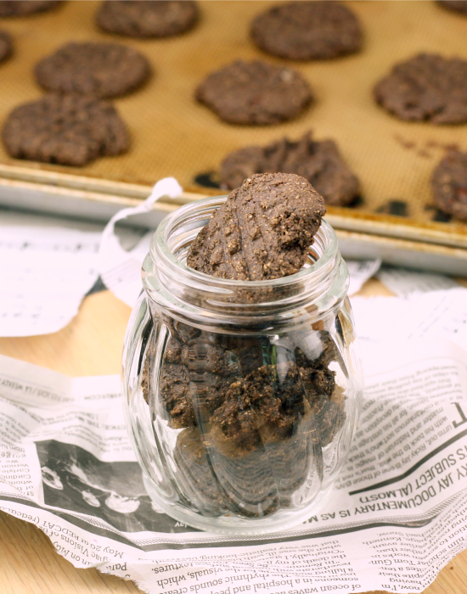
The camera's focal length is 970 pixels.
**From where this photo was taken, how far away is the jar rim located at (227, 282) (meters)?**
0.280 meters

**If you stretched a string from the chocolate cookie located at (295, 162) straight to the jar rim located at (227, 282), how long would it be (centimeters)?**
28.0 centimeters

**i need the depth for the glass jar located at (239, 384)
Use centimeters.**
29.5 centimeters

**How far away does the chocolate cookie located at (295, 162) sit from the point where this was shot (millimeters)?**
547 millimeters

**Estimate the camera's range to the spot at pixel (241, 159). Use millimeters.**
548 millimeters

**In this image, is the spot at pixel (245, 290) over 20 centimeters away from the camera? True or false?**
true

